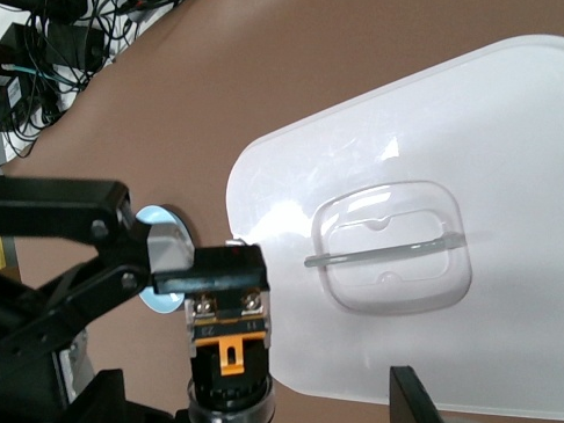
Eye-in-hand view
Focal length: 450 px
pixel x=134, y=284 to the switch seen at x=225, y=349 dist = 0.040 m
pixel x=449, y=182 camera range = 0.303 m
nearer the camera, pixel x=320, y=311 or the switch seen at x=225, y=349 = The switch seen at x=225, y=349
3D distance between pixel x=316, y=377 and pixel x=320, y=311 = 0.062 m
pixel x=134, y=284 depth from viewpoint = 0.159 m
pixel x=556, y=34 ↔ pixel x=412, y=59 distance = 0.133 m
pixel x=316, y=377 vs pixel x=412, y=59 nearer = Pixel x=316, y=377
pixel x=556, y=34 z-depth = 0.386 m
